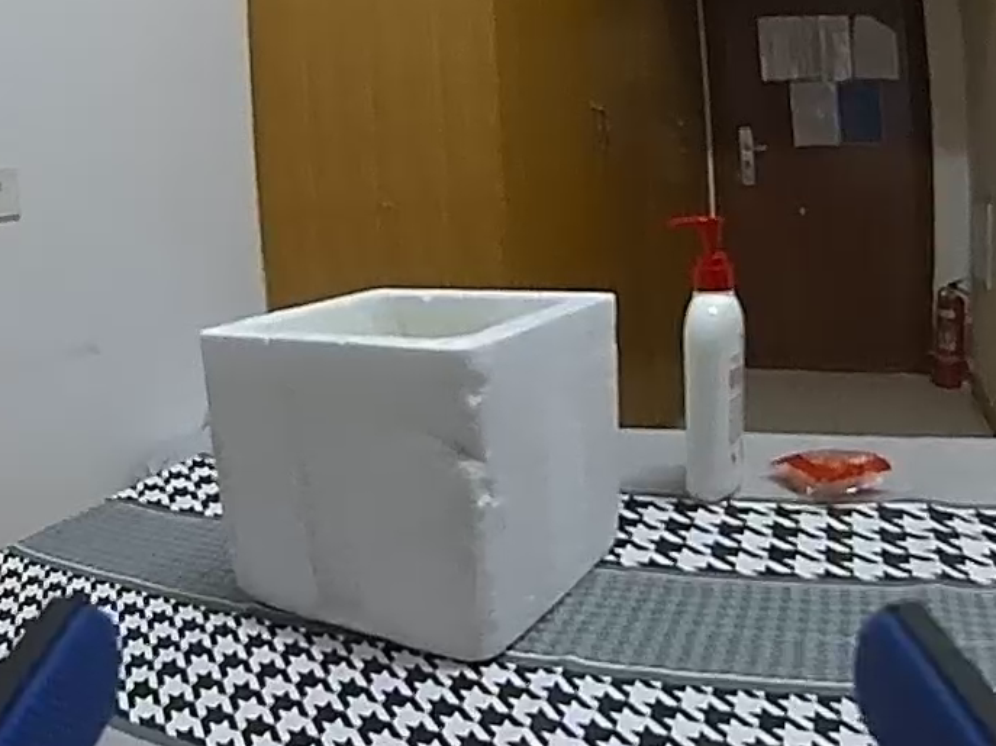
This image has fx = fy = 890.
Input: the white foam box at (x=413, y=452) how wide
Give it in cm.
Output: It measures about 23.2 cm.
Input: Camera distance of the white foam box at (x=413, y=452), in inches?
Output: That's 16.1 in.
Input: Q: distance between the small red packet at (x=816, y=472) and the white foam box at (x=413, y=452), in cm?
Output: The distance is about 32.9 cm.
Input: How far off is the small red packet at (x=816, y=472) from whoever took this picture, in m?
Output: The depth is 0.596 m.
